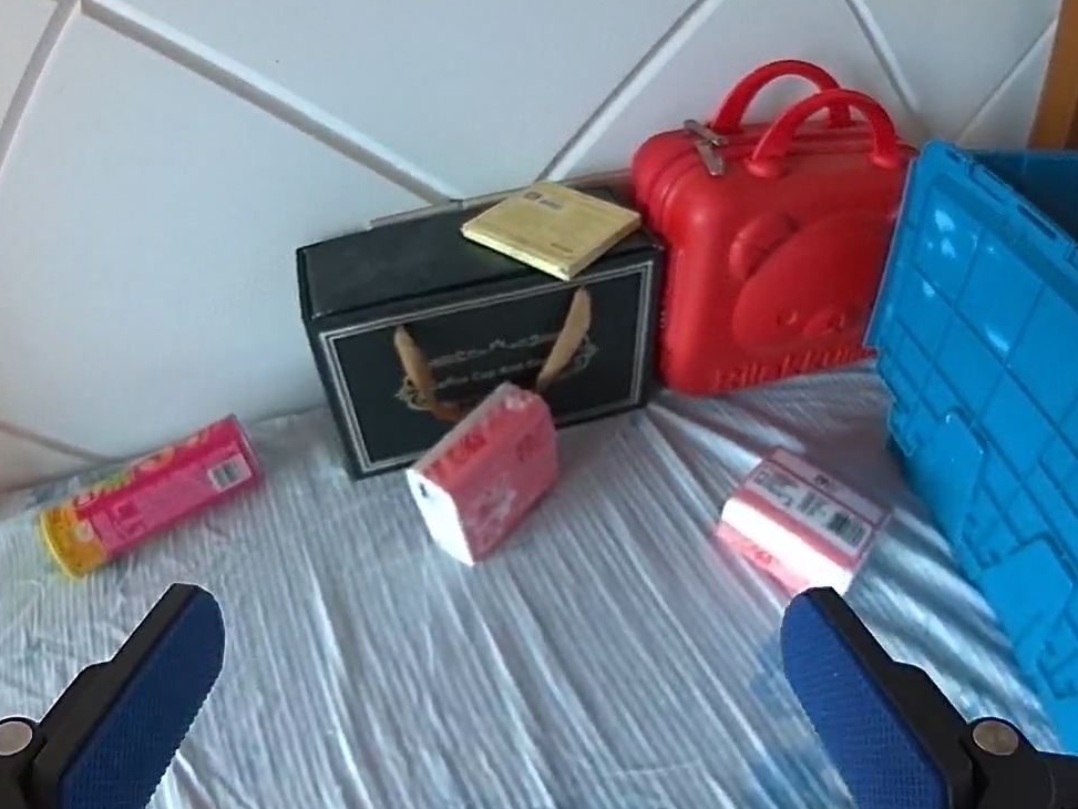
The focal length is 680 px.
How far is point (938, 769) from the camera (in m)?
0.061
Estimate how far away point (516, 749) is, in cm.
42.9
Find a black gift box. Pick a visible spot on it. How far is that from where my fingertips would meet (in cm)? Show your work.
Where the fingertips would meet: at (504, 570), depth ≈ 13.1 cm
Black gift box: at (483, 317), depth ≈ 51.7 cm
Ahead = object depth − fingertip depth = 51.7 − 13.1 = 38.6 cm
Right of the fingertips ≈ -1.7 cm
Down from the fingertips ≈ -9.1 cm
Distance = √(ahead² + right² + down²) = √(38.6² + (-1.7)² + (-9.1)²) = 39.7 cm
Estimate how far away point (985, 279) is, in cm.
36.4
